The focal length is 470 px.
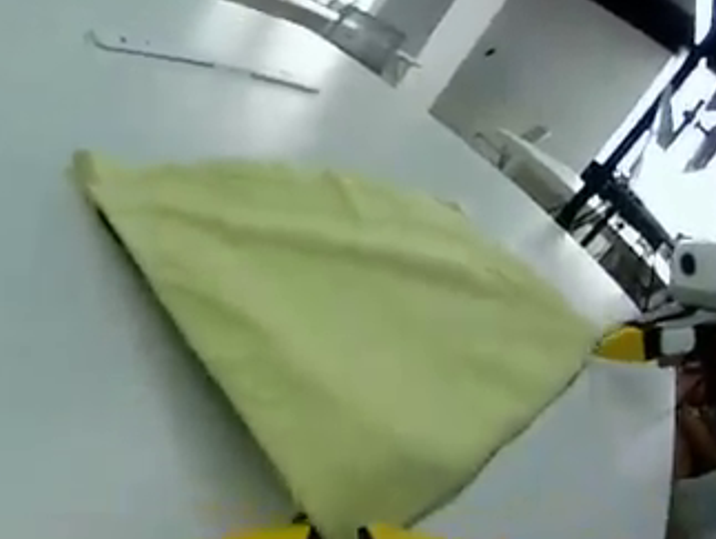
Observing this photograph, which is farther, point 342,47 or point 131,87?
point 342,47

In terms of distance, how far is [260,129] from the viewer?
0.36 m

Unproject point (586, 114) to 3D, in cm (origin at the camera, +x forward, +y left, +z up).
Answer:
(440.2, -243.2, 172.0)

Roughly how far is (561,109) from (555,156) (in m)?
0.53

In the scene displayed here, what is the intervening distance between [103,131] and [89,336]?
0.516ft

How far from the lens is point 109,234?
175 mm

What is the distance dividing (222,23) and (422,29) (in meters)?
4.05

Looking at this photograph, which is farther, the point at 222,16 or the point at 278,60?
the point at 222,16

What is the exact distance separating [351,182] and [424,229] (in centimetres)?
6.5

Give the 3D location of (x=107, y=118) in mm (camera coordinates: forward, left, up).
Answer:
(251, 153, 98)

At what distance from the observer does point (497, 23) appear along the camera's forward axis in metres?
4.74

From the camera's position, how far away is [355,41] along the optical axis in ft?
9.38

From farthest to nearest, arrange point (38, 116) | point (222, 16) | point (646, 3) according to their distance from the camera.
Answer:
point (646, 3) > point (222, 16) > point (38, 116)

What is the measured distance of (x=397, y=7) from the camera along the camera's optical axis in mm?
4236

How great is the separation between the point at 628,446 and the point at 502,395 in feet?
0.51

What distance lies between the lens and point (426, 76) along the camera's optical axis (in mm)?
4461

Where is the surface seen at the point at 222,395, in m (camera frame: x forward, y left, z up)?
(0.148, 0.045, -0.042)

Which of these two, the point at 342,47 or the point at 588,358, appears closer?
the point at 588,358

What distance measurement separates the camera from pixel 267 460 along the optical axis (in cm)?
13.6

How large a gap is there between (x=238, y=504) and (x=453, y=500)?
0.09m

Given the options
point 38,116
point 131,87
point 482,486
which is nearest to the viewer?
point 482,486

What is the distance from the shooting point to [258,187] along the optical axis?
262 millimetres

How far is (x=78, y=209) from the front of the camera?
176mm
